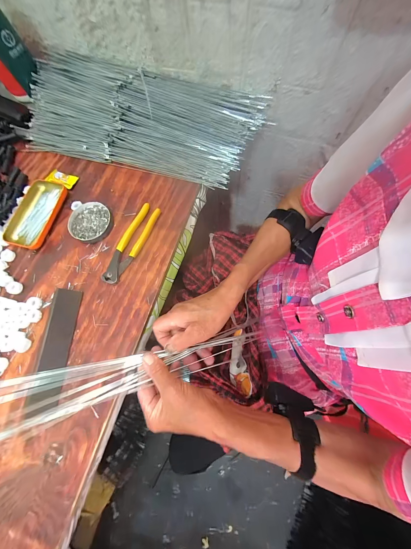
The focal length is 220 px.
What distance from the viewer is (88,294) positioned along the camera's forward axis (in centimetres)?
39.3

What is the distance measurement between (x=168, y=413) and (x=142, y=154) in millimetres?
477

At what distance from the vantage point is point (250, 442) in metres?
0.26

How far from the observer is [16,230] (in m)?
0.43

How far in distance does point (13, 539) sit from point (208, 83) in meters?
0.83

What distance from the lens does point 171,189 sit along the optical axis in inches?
17.35

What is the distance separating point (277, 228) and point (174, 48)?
42.0cm

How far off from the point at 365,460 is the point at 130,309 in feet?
1.24

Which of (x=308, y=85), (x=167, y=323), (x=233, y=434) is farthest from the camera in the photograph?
(x=308, y=85)

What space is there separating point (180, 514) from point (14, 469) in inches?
35.43

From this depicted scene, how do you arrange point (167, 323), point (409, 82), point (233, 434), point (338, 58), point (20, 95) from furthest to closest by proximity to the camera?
point (20, 95) > point (338, 58) > point (167, 323) > point (233, 434) > point (409, 82)

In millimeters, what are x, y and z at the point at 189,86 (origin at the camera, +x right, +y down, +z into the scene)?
(-34, -406, 473)

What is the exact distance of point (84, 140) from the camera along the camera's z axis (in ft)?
1.56

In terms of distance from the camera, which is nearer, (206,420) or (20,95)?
(206,420)

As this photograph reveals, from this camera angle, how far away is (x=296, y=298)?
375 millimetres

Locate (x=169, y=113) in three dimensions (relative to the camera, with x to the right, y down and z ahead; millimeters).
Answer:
(-74, -331, 450)

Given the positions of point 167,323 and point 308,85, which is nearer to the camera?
point 167,323

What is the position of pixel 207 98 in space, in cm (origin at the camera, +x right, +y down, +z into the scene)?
(0.5, -37.0, 46.0)

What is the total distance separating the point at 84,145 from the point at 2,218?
8.74 inches

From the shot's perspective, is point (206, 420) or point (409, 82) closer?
point (409, 82)

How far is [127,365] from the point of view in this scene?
0.997 feet

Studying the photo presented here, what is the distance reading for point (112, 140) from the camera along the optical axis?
18.37 inches

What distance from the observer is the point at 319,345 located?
12.39 inches
